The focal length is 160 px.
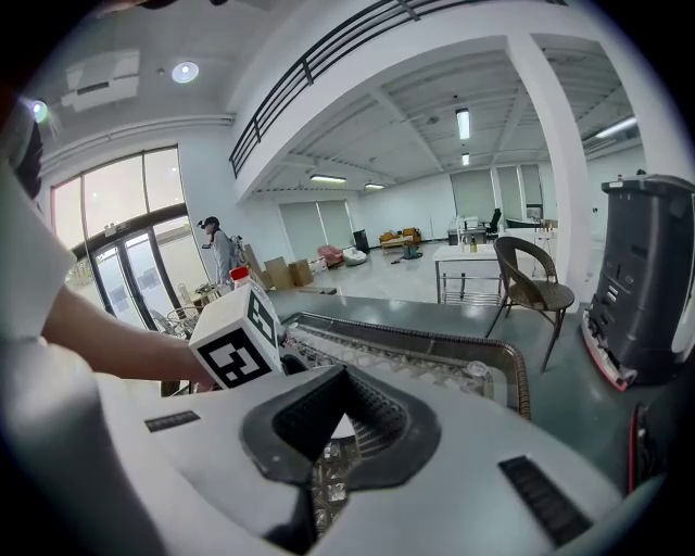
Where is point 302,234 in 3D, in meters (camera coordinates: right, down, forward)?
(-1.429, -1.605, 5.028)

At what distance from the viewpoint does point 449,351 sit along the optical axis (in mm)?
271

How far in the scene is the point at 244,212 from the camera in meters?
3.584

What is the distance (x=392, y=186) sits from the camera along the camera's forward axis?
5.707 m

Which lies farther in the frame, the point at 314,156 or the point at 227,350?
the point at 314,156

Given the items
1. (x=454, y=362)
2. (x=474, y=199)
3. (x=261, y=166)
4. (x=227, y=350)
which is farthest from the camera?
(x=474, y=199)

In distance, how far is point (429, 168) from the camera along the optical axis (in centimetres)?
446.4

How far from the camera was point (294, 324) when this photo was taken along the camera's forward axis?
0.522 m

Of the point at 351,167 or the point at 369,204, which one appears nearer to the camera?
the point at 351,167

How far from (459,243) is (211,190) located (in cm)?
480.5

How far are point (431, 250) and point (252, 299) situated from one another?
214.23 inches

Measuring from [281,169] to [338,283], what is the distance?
283.7 centimetres

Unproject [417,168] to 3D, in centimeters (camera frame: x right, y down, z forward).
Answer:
(226.3, -371.7, 442.0)

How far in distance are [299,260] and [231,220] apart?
2.228 metres

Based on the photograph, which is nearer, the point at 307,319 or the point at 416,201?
the point at 307,319

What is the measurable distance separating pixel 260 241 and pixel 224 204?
4.240 feet

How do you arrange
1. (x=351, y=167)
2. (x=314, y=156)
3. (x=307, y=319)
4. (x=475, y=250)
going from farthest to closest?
(x=351, y=167), (x=314, y=156), (x=475, y=250), (x=307, y=319)

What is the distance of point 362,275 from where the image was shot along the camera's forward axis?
4060 mm

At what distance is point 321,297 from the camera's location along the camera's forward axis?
2618mm

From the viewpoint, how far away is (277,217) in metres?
4.294

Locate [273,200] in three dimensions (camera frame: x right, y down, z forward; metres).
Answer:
(-2.082, -2.362, 4.106)

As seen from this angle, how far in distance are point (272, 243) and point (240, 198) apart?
146.9 centimetres

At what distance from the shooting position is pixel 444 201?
496.7cm
